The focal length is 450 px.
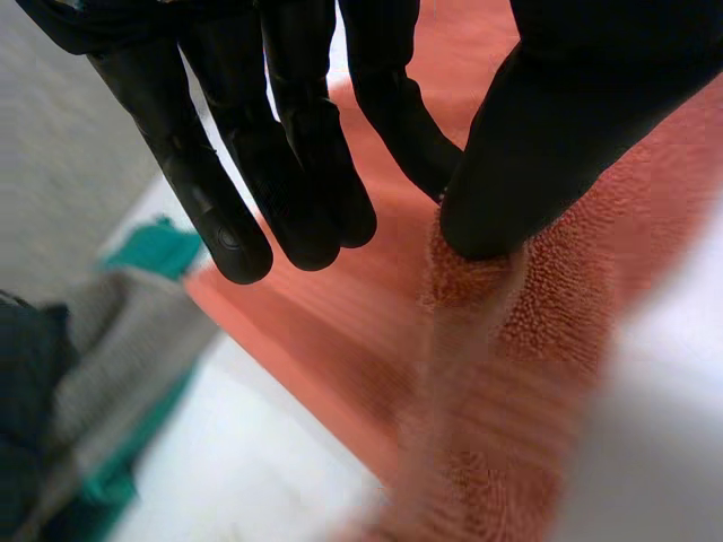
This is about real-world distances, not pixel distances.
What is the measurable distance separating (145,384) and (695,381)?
31.2cm

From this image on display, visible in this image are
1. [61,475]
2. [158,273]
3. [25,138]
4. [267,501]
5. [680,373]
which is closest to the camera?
[680,373]

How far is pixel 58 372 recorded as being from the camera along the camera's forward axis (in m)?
0.305

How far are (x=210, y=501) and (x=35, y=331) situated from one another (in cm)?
17.8

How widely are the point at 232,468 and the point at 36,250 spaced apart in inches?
21.55

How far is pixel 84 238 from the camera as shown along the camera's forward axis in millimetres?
644

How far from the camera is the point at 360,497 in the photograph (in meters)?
0.199

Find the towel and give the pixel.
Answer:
(473,295)

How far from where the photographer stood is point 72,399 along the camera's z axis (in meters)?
0.300

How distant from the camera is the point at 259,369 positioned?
0.917 ft

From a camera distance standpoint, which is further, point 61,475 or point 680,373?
point 61,475

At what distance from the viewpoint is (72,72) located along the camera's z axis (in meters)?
0.586

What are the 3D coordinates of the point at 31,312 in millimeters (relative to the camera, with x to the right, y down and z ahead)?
(-238, 27, 316)

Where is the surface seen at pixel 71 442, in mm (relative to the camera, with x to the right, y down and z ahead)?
(-193, 111, 291)

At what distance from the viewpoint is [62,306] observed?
33.1cm

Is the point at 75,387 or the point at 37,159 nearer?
the point at 75,387

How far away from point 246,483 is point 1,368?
179 mm

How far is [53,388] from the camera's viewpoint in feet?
0.984
